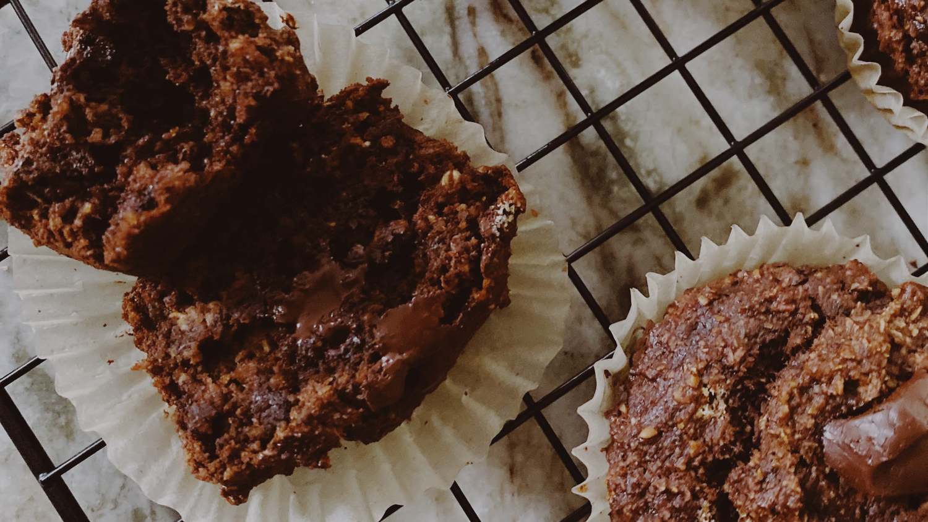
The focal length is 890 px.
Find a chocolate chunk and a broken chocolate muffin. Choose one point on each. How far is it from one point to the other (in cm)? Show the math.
Chocolate chunk: pixel (404, 346), depth ≈ 14.3 cm
Broken chocolate muffin: pixel (328, 295), depth ≈ 14.8 cm
Difference across the image ≈ 1.5 cm
Depth difference = 14.8 - 14.3 = 0.5 cm
Total distance = sqrt(difference across the image^2 + depth difference^2) = sqrt(1.5^2 + 0.5^2) = 1.6 cm
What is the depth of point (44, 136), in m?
0.142
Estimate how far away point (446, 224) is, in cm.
15.0
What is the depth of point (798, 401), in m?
0.156
